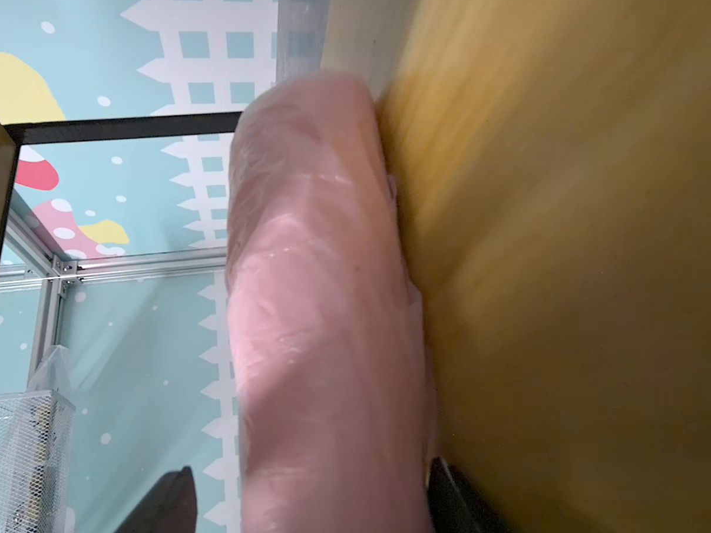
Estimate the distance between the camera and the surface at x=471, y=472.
8.9 cm
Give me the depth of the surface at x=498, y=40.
7.0 cm
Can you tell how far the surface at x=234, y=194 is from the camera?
9.5 cm
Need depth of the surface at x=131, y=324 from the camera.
68.9 cm
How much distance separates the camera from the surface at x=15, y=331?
64.4 cm
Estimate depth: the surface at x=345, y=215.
8.9 cm
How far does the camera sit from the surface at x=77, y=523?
53.8 cm
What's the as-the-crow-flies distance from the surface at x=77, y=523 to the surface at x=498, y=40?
75.7 cm
